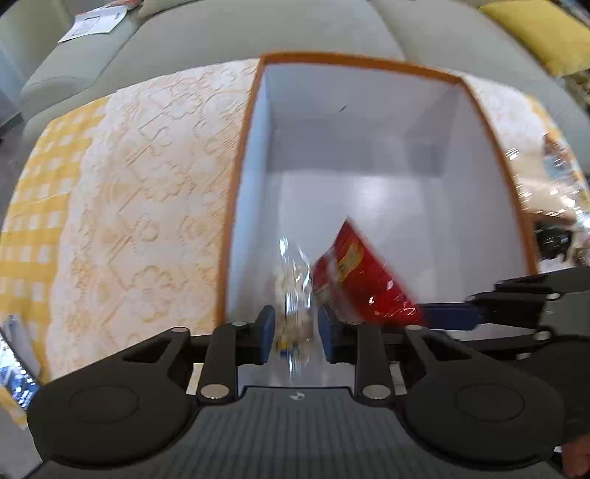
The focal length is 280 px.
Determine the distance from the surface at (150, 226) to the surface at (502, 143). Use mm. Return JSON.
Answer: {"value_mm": 514}
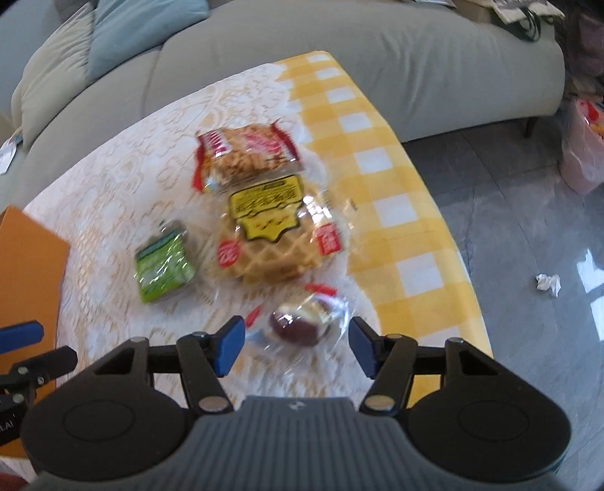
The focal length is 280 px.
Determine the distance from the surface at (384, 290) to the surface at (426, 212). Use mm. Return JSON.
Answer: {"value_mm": 74}
